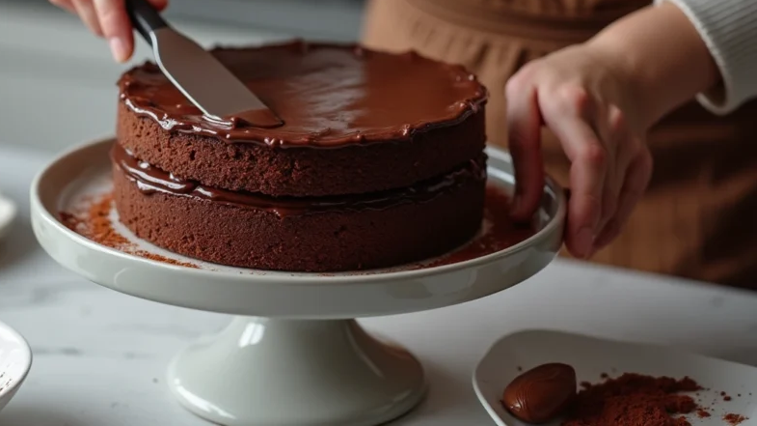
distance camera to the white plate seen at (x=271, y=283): 37.0 inches
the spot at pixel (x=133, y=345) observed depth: 44.1 inches
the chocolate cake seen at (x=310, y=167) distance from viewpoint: 39.1 inches
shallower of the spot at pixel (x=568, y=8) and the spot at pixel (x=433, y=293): the spot at pixel (x=433, y=293)
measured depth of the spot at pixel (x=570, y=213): 41.6 inches
